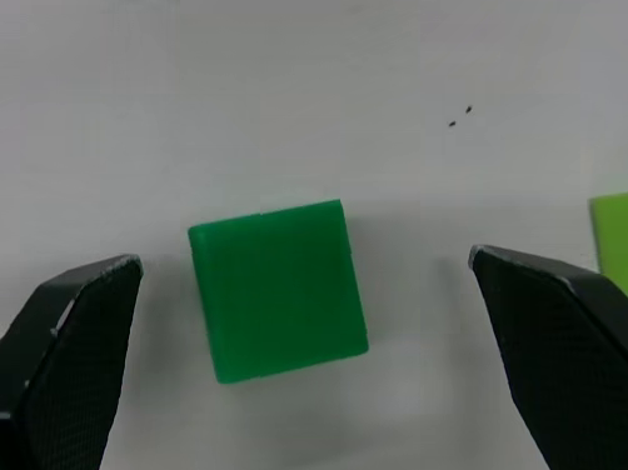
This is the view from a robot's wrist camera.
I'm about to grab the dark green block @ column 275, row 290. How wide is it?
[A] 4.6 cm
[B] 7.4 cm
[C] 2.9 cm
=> [C] 2.9 cm
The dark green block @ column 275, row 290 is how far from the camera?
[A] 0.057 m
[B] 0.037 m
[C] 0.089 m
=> [C] 0.089 m
